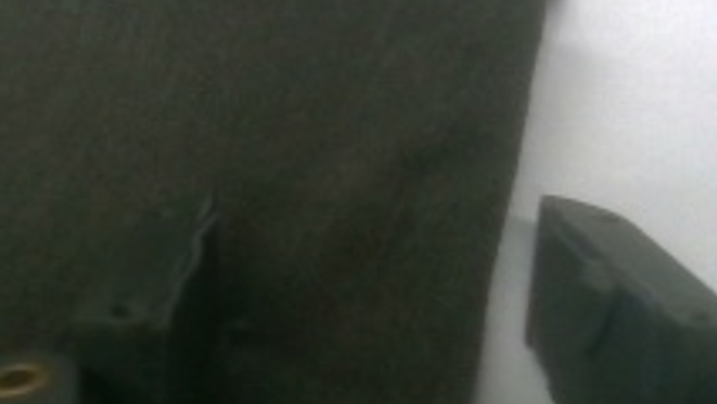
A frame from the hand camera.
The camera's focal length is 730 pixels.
the depth at the cloth at (15, 65) in meters?
0.131 m
Estimate depth: the point at (230, 341). [meters]
0.106 m
Please tell me the depth of the point at (62, 8) as seen from the camera. [meters]
0.132 m
What is the distance between the point at (42, 284) and the cloth at (15, 65), measured point to point in meters?
0.045 m
Distance, the point at (668, 65) to the point at (62, 8) in meters?
0.107 m
Which would the camera see as farther away: the point at (469, 375) or the point at (126, 388)?
the point at (469, 375)
